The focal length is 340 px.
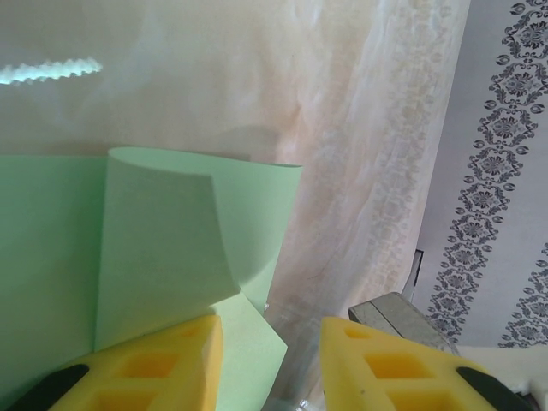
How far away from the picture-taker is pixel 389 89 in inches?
7.72

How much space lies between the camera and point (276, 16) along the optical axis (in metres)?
0.091

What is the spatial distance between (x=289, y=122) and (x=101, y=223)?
0.069 metres

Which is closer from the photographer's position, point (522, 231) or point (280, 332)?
point (280, 332)

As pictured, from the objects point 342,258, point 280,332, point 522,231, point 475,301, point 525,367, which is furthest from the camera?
point 475,301

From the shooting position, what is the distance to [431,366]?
0.209 feet

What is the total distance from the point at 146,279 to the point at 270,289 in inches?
2.53

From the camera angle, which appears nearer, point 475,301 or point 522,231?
point 522,231

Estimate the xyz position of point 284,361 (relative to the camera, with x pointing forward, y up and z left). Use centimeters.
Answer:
(16.7, -7.6, -0.8)

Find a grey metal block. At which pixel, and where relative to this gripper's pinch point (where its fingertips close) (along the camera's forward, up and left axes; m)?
[394, 308], offset (0.032, -0.003, -0.046)

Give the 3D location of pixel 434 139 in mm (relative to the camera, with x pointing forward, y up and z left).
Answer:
(400, 82, -199)

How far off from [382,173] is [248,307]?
0.153 m

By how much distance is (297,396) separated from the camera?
0.202 meters

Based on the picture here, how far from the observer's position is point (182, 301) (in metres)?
0.088

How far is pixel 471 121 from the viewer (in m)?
0.505

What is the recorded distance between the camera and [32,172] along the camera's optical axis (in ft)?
0.169

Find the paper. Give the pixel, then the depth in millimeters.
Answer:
(163, 231), 76 millimeters

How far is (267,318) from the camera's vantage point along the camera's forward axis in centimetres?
13.7

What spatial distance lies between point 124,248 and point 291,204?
2.70 inches
